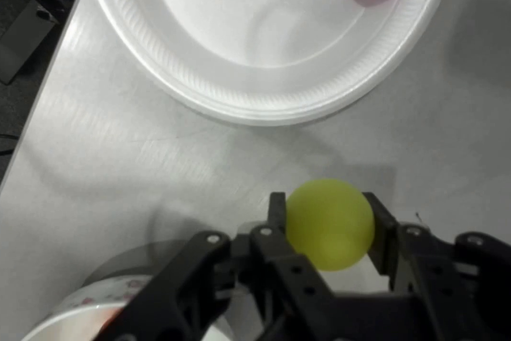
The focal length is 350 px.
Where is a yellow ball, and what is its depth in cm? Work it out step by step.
Location: (329, 231)
Endpoints: (330, 179), (330, 271)
Span in the image = 271 - 179 = 92 px
Actual span ~ 4.2 cm
Depth = focal length * actual span / span in the image = 350 * 4.2 / 92 = 16.0 cm
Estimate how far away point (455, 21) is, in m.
0.26
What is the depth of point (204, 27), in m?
0.24
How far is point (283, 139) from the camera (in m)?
0.28
